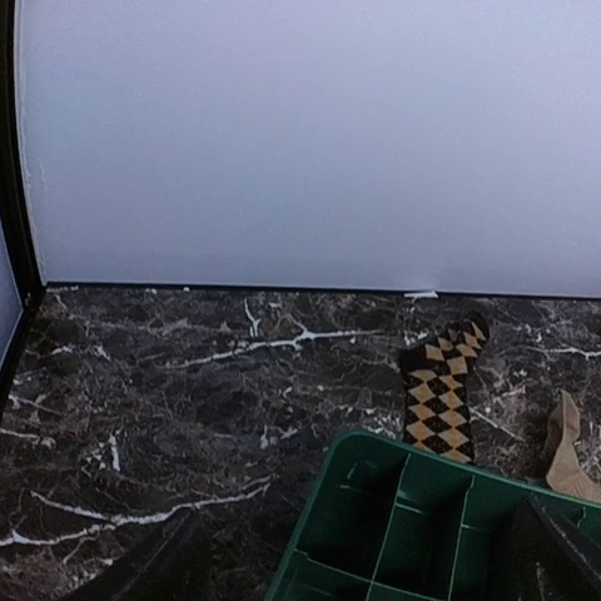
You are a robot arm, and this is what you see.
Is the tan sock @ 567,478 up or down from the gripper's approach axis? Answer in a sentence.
In the gripper's frame, the vertical direction toward the tan sock @ 567,478 is down.
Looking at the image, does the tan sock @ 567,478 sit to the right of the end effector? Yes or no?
yes
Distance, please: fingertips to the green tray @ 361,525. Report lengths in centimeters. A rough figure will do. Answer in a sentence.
The straight-line distance between the gripper tips and the green tray @ 361,525 is 30 cm.
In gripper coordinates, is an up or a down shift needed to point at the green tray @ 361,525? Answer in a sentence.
To aim directly at the green tray @ 361,525, the end effector must shift, in its own frame, down.
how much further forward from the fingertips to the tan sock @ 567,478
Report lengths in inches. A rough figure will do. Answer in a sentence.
The approach-axis offset between the TCP and the tan sock @ 567,478 is 9 in.
